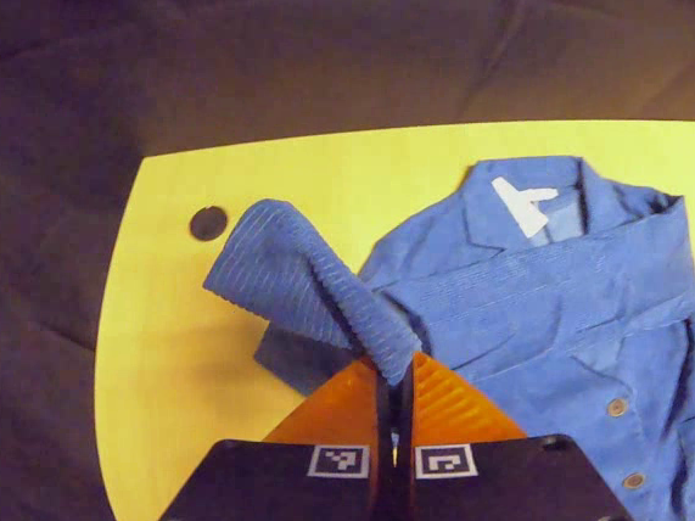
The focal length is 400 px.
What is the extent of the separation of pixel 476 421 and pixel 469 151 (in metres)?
0.490

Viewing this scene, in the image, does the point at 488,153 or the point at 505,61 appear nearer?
the point at 505,61

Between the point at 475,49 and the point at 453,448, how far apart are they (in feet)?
1.370

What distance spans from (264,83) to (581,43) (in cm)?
36.9

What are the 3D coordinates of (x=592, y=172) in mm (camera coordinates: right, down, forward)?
(337, -131, 447)

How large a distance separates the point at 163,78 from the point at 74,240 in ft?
1.273

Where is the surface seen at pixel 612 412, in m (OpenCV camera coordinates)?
(0.273, 0.197, 0.317)

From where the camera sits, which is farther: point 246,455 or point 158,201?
point 158,201

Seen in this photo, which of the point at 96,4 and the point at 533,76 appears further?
the point at 533,76

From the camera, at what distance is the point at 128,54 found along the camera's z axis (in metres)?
0.301

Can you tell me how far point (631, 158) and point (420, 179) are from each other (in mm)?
359

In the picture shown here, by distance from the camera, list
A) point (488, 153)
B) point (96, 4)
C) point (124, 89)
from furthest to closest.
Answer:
point (488, 153)
point (124, 89)
point (96, 4)

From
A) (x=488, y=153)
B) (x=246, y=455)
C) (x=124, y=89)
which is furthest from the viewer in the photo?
(x=488, y=153)

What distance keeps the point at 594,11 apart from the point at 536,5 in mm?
75

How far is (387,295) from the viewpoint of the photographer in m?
0.424

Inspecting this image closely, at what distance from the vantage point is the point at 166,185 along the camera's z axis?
52.4 centimetres

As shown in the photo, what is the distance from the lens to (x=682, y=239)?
394mm

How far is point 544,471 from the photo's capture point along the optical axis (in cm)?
6.4

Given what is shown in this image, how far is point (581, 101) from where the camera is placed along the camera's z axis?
1.444 feet

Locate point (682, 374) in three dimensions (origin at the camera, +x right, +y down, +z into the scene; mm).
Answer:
(388, 174, 318)

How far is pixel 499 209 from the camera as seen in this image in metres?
0.468

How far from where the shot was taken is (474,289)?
0.414 meters

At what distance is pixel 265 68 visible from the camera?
1.167 feet
